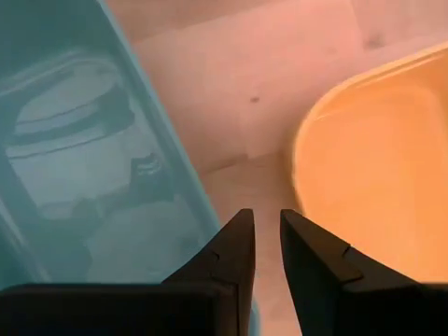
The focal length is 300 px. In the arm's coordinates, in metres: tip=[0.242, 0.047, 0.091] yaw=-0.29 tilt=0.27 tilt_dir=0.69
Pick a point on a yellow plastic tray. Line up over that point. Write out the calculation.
Yellow plastic tray: at (413, 158)
Going straight down, the gripper lands at: (231, 181)
Offset right in the image ≈ 0.133 m
Offset up in the image ≈ 0.014 m
Image right, in the arm's axes = (cos(yaw), sin(yaw)) = (cos(-0.29), sin(-0.29)) = (0.958, -0.286)
Image up, in the arm's axes = (-sin(yaw), cos(yaw)) = (0.286, 0.958)
Move = offset right · image right + offset up · image up = 0.133 · (0.958, -0.286) + 0.014 · (0.286, 0.958) = (0.131, -0.025) m
Target = tip + move = (0.242, 0.047) + (0.131, -0.025) = (0.373, 0.022) m
Distance to move = √(0.131² + (-0.025)²) = 0.133 m
Lined up already (within 0.02 m)? 0.133 ≥ 0.02, so no
